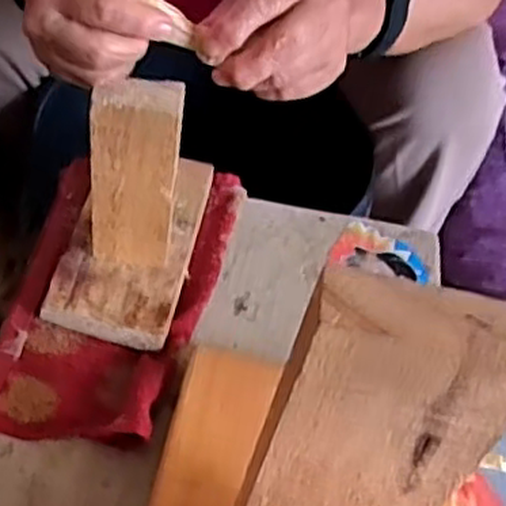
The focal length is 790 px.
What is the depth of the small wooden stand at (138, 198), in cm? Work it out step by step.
Opposite edges: (169, 81), (107, 341)
Real size ≈ 14.6 cm
Size in the image = √((169 − 107)² + (341 − 81)²) = 267 px
Distance from the camera = focal length × real size ÷ size in the image = 790 × 14.6 ÷ 267 = 43.2 cm
